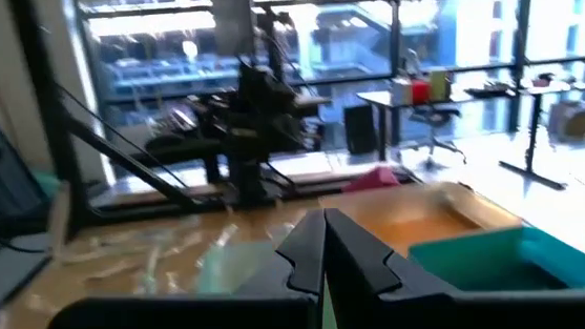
Let me know whether point column 227, row 204 is farther from the camera than 0.3m. (Y/N)
Answer:
Y.
Which one is farther, camera-wise: point column 562, row 35 or point column 84, row 4?
Answer:
Point column 562, row 35.
Figure out the depth difference between point column 503, row 15 and the closer point column 400, row 264
In metres, please.
Answer:
About 3.50m.
